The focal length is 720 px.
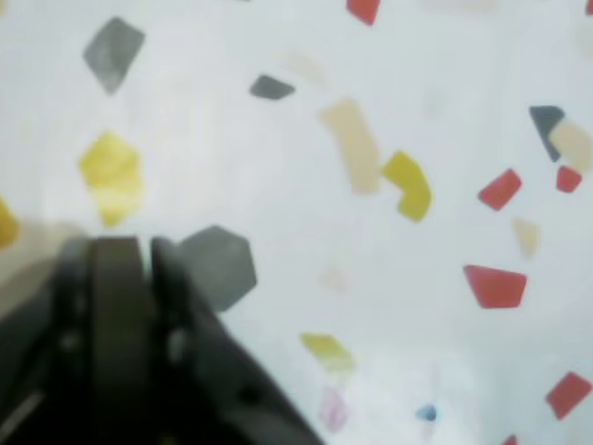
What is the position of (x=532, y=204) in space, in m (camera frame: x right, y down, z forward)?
(0.043, -0.003, 0.156)

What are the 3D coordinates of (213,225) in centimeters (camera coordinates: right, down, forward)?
(-1.4, 0.0, 12.4)

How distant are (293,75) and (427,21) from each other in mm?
29

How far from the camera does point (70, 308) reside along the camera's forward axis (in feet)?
0.308

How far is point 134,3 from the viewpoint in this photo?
0.397 feet

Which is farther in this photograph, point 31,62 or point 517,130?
point 517,130

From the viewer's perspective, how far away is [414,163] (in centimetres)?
14.4

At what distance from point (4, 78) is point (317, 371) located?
7.3 cm

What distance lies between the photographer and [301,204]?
0.132m

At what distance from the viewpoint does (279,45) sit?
133mm

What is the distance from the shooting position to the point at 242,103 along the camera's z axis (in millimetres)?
129

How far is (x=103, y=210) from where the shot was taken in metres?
0.115

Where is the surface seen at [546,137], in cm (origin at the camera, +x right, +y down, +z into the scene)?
(4.6, -1.5, 15.8)

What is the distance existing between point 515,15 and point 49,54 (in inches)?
3.54

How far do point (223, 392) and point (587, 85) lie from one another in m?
0.111

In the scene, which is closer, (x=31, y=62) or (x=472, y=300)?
(x=31, y=62)

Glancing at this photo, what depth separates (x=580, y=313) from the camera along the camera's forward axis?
159 mm

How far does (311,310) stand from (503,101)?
2.20 inches

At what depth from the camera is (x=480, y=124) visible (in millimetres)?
151
